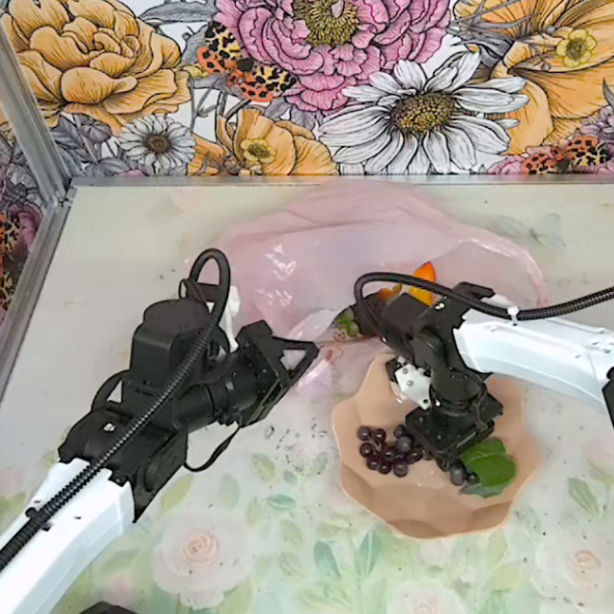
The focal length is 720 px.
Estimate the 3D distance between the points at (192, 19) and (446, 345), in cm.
64.7
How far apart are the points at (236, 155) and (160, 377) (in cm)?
71.1
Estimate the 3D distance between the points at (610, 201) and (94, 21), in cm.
86.7
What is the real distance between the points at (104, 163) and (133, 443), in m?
0.836
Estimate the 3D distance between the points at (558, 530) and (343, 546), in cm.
25.8
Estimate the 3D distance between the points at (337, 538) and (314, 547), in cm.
2.9
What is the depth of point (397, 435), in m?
0.889
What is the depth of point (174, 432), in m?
0.617
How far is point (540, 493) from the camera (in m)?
0.893
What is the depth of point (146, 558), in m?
0.839
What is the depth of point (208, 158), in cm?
125.9
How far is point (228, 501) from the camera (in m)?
0.889
